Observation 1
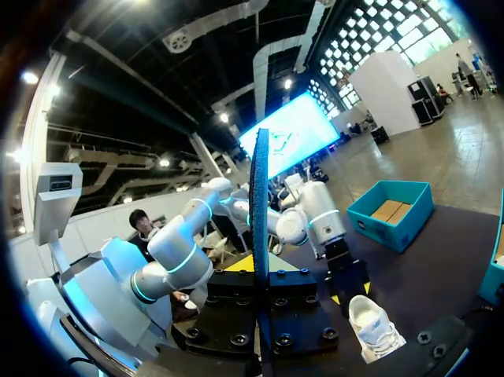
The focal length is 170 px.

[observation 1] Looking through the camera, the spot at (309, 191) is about 0.49 metres away.
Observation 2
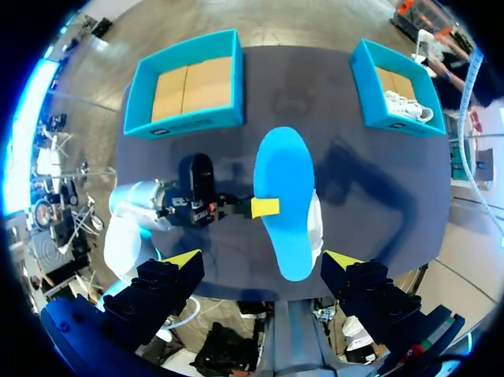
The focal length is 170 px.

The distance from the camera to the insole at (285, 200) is 0.24 metres.
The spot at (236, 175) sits 0.50 metres from the camera.
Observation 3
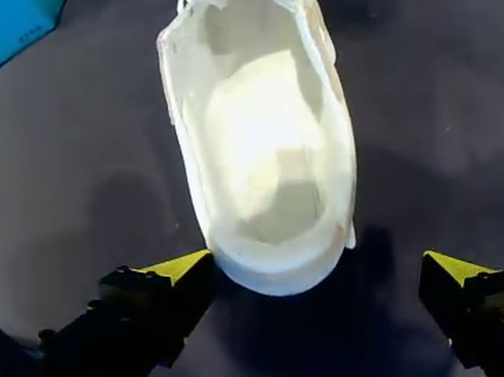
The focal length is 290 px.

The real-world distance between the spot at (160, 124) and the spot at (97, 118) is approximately 0.08 metres.
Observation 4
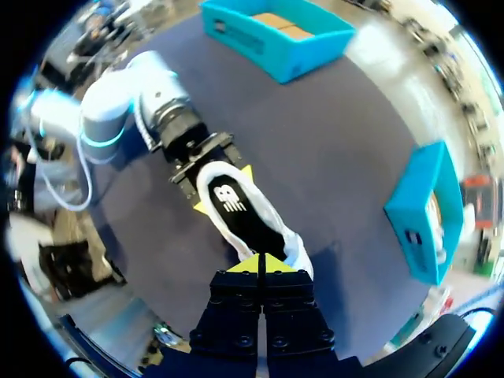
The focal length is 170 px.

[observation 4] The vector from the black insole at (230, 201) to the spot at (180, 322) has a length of 0.36 metres.
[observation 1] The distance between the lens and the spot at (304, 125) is 1.66 metres.
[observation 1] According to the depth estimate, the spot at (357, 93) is 4.55 metres from the camera.
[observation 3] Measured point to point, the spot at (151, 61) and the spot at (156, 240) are 0.16 metres apart.
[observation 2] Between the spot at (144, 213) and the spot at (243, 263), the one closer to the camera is the spot at (144, 213).
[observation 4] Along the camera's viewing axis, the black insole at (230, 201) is 0.28 metres out.
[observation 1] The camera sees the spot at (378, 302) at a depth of 0.35 metres.
